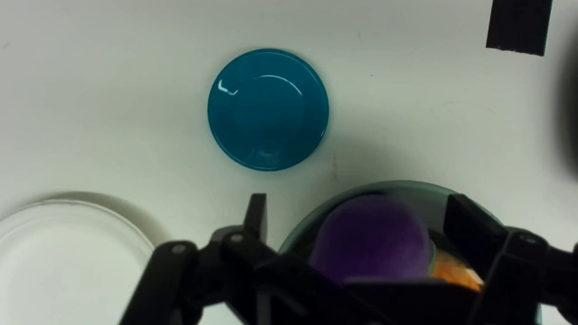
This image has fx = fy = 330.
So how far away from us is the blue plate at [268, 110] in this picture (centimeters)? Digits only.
27.8

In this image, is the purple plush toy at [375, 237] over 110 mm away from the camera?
Yes

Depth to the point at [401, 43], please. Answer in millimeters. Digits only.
280

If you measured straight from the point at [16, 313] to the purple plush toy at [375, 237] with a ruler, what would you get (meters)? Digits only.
0.312

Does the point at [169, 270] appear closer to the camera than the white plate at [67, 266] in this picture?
Yes

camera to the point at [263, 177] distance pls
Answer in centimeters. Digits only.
28.3

